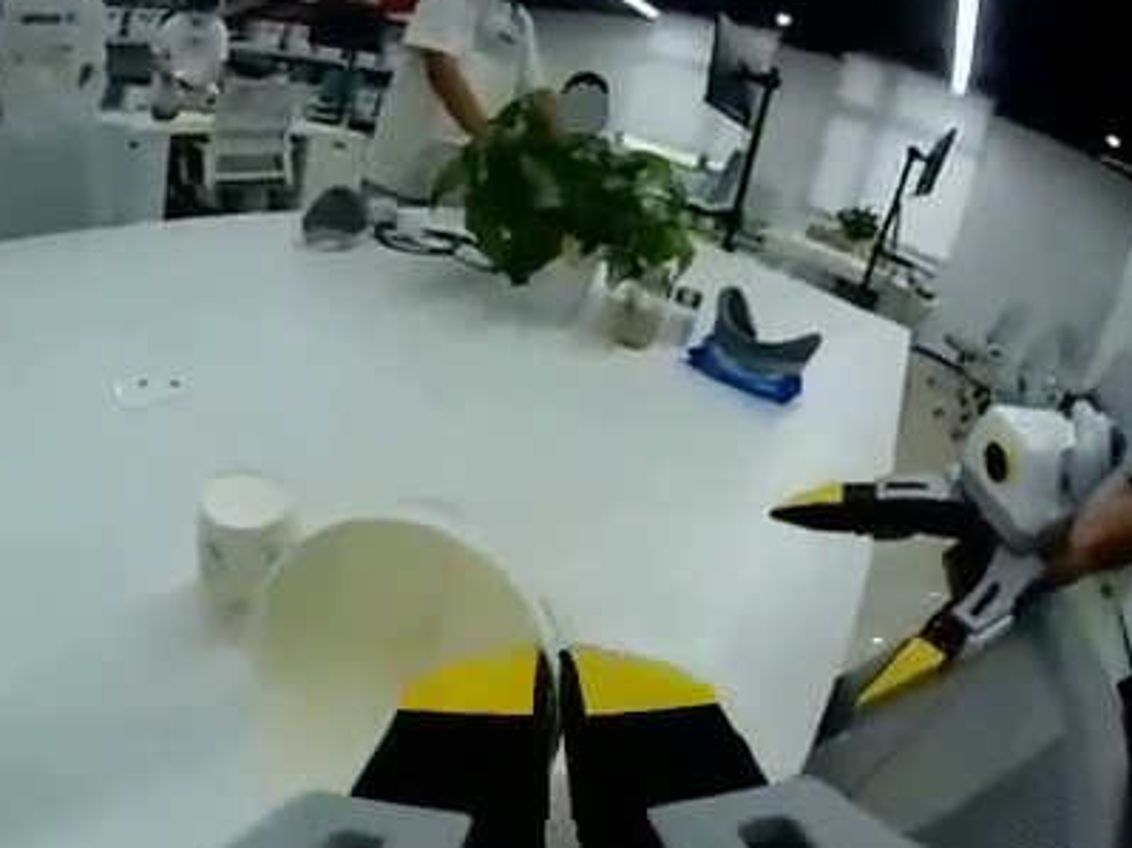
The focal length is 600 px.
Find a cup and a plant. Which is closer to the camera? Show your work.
Cup: pixel (245, 509), depth ≈ 28.2 cm
Plant: pixel (548, 197), depth ≈ 77.6 cm
Compare the depths: 28.2 < 77.6
Closer: cup
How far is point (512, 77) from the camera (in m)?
1.588
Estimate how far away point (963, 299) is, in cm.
443.4
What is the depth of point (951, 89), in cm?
418.8
